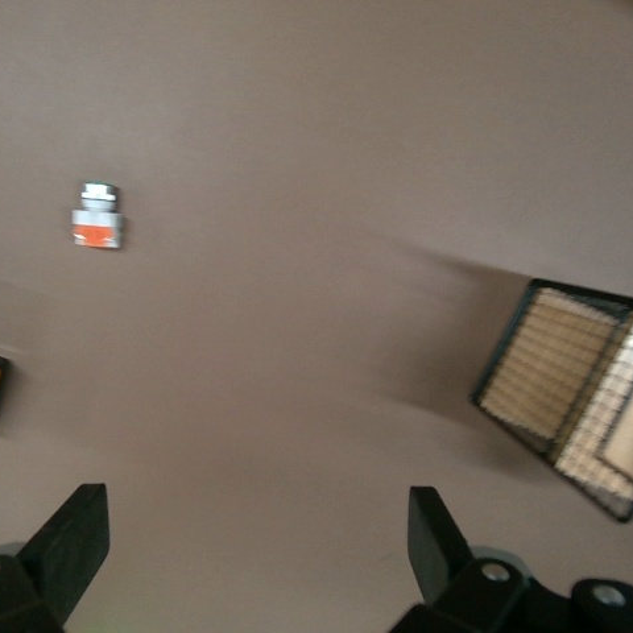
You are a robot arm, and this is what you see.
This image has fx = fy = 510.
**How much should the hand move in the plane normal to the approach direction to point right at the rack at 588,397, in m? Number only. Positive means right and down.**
[+0.261, +0.024]

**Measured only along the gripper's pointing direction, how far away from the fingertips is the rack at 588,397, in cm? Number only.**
26.3

